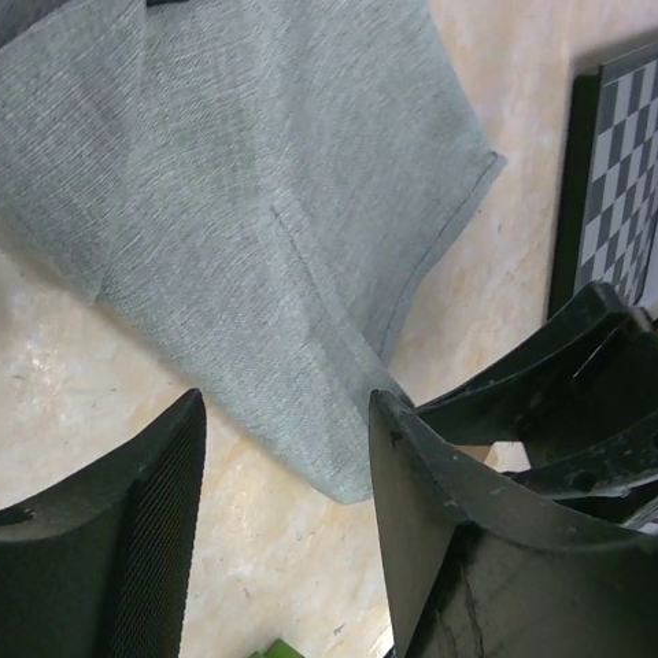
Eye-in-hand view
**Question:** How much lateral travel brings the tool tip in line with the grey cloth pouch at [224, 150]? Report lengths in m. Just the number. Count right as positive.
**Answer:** -0.020

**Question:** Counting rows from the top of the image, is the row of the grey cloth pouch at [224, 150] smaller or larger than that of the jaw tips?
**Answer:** smaller

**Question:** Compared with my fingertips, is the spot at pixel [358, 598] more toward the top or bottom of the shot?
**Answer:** bottom

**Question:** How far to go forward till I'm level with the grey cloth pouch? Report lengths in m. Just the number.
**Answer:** 0.081

